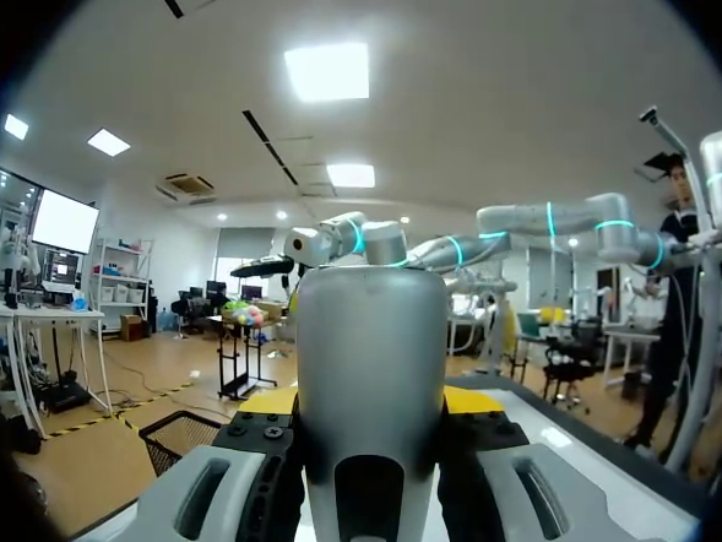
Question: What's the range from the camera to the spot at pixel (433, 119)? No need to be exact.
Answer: 81 in

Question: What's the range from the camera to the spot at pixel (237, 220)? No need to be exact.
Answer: 195 in

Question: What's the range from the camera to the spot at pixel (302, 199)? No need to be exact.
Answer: 163 in

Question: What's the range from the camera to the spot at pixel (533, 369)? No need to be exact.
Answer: 114 in

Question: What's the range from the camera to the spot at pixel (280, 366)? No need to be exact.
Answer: 132 in

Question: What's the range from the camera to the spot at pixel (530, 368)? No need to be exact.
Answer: 117 in

